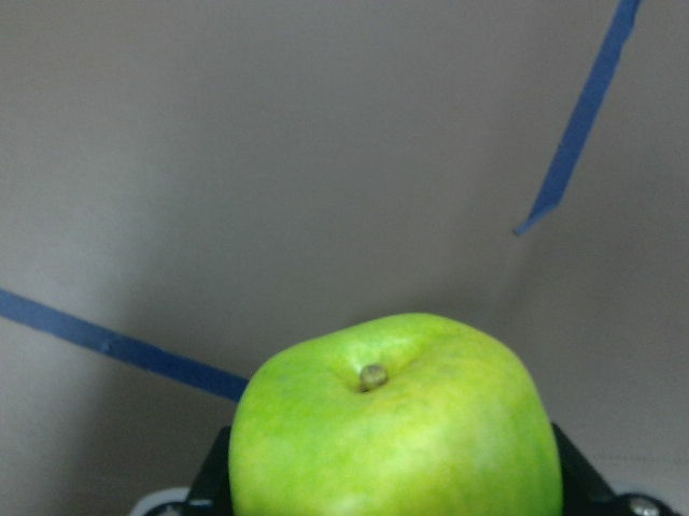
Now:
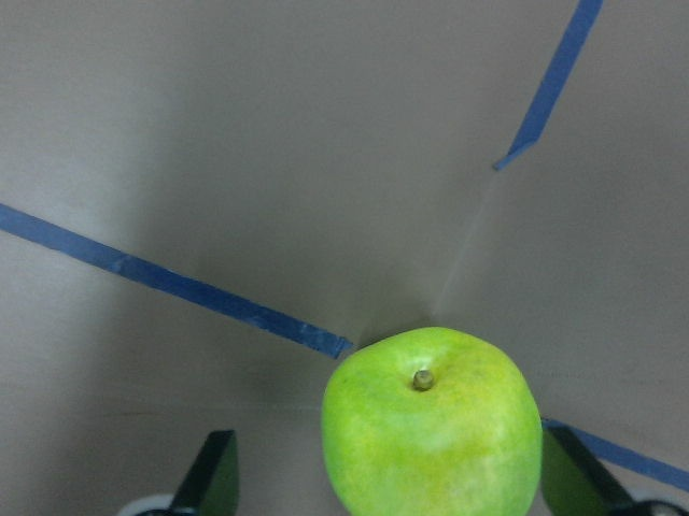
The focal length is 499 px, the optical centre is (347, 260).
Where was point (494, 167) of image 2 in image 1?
[515, 231]
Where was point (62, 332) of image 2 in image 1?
[44, 422]
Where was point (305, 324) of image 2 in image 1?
hidden
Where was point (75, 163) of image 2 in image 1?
[68, 239]
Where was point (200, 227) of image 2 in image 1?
[197, 304]
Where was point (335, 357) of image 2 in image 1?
hidden
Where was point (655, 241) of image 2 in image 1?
out of view
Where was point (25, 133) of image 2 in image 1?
[18, 210]
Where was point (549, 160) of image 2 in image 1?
[574, 225]
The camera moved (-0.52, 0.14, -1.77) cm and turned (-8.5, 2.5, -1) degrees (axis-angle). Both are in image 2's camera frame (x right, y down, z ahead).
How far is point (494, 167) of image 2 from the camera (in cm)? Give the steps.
In image 1: (515, 231)
Lens distortion: small
With the camera's turn undone = (515, 231) rotated by (8.5, -2.5, 1) degrees = (495, 159)
Disparity in y = 159 - 167 = -8 px, too small to triangulate
Depth ≈ 21.6 cm
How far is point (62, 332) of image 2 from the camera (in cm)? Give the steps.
In image 1: (44, 422)
Lens distortion: small
With the camera's turn undone = (44, 422) rotated by (8.5, -2.5, 1) degrees = (23, 341)
Disparity in x = 23 - 62 = -39 px
Pixels from centre = 23 - 347 = -324 px
Depth = (focal length × move right - pixels from centre × move ahead) / disparity = (499 × (-0.52) - (-324) × (-1.77)) / (-39) = (-259.48 - 573.48) / (-39) = -832.96 / (-39) = 21.4 cm
